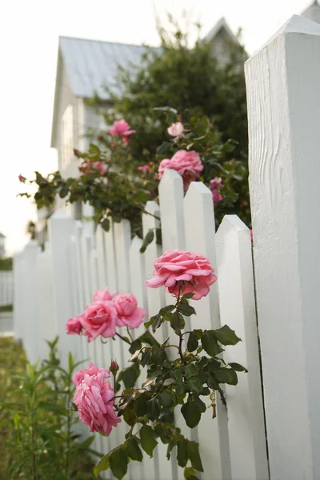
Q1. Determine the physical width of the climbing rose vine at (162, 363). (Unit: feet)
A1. Approx. 1.1ft

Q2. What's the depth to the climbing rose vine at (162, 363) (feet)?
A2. Approx. 4.6ft

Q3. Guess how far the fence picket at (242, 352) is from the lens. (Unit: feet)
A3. Approx. 4.7ft

